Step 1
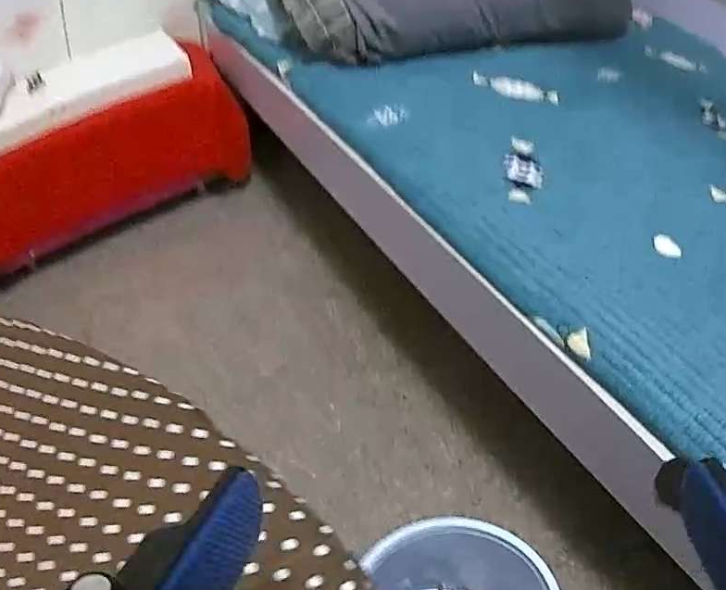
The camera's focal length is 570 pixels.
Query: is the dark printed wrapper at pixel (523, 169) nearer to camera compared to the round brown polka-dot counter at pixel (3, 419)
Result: no
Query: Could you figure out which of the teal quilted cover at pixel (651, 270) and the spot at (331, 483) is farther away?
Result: spot at (331, 483)
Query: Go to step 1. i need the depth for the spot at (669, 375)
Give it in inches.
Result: 21.8
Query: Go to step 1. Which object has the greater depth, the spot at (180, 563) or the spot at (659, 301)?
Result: spot at (659, 301)
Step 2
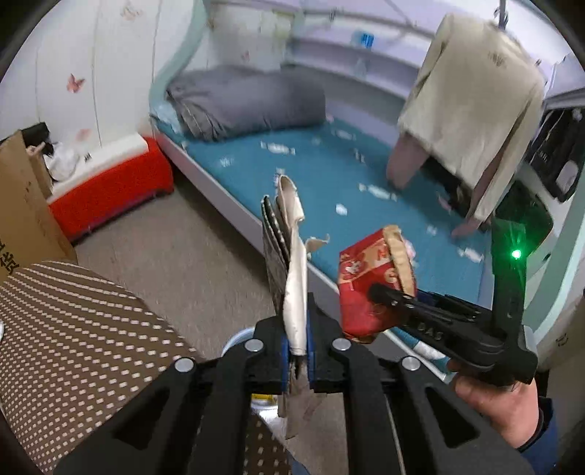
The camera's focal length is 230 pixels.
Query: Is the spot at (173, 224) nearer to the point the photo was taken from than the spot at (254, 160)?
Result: no
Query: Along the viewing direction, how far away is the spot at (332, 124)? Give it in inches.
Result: 55.9
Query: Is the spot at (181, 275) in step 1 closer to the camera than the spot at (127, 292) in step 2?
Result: no
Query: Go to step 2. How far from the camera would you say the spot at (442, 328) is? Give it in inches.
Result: 5.0
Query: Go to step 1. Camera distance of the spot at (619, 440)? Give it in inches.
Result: 22.6
